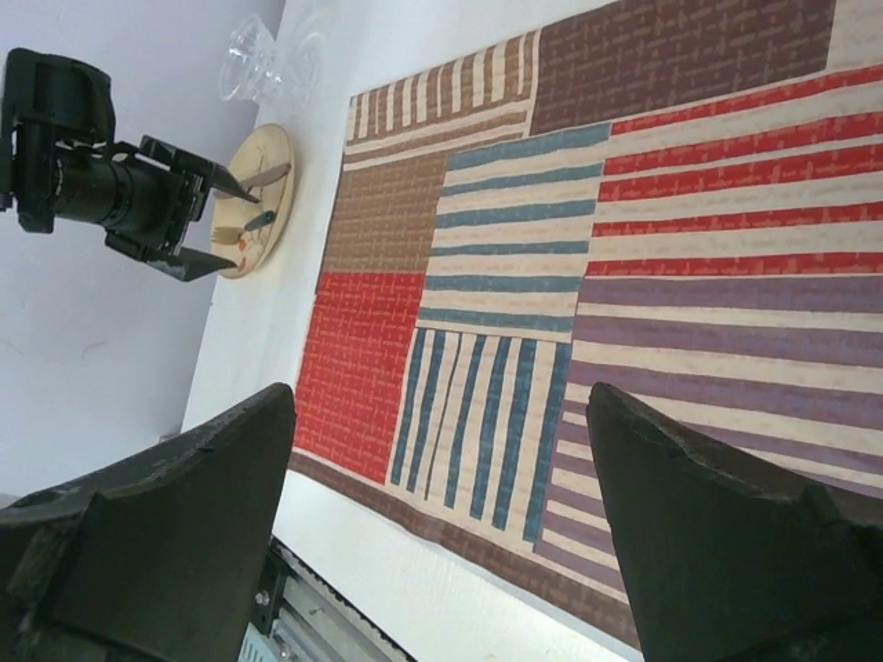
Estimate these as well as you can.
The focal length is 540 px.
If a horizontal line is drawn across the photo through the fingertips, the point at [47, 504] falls below it.
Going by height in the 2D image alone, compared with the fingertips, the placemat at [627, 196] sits higher.
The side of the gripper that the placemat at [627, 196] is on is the right.
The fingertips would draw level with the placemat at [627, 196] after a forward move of 19 cm.
